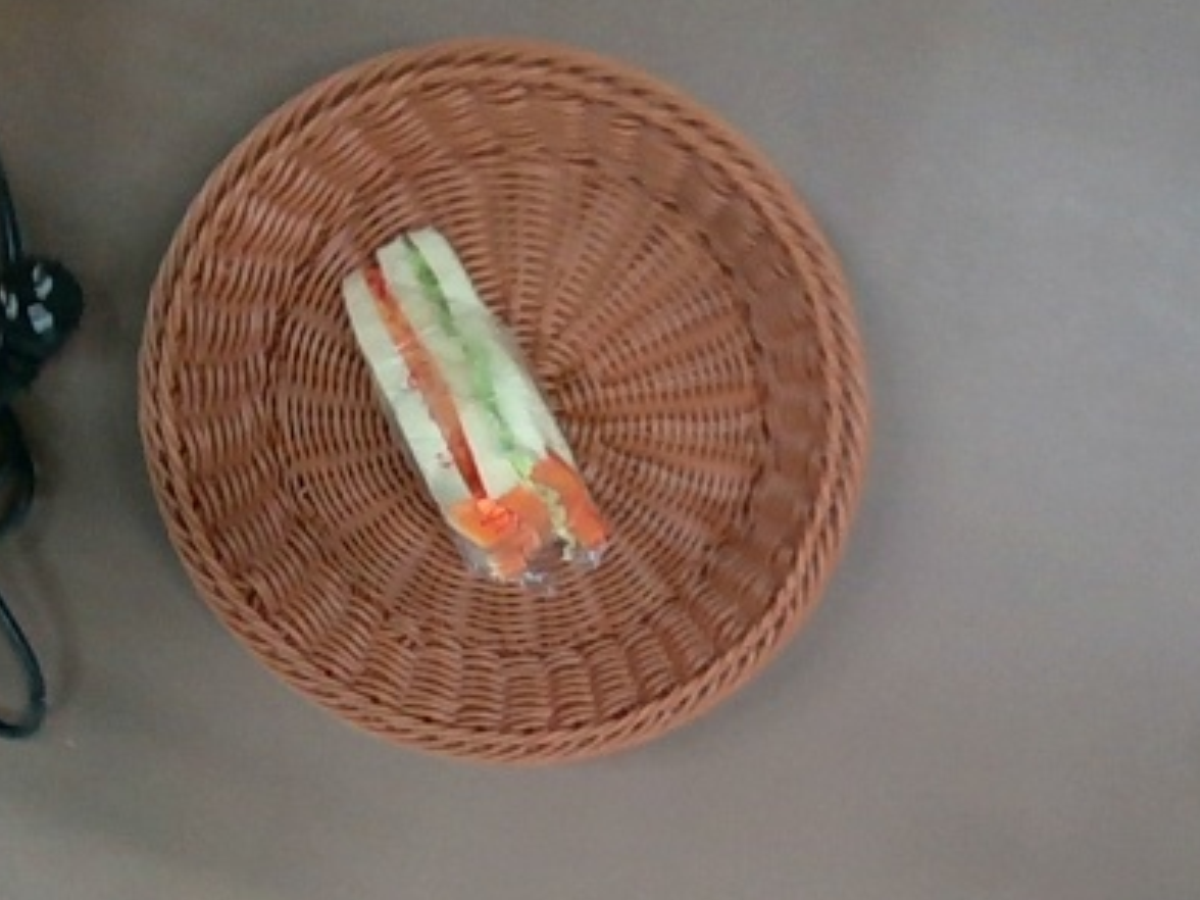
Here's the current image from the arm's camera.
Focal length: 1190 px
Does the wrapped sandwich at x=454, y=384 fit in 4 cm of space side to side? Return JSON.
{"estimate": false}
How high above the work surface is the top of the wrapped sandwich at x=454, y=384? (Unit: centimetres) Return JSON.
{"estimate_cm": 12.9}
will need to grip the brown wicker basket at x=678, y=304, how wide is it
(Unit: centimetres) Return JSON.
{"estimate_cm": 29.2}
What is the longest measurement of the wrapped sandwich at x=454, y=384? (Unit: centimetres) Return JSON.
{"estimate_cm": 15.6}
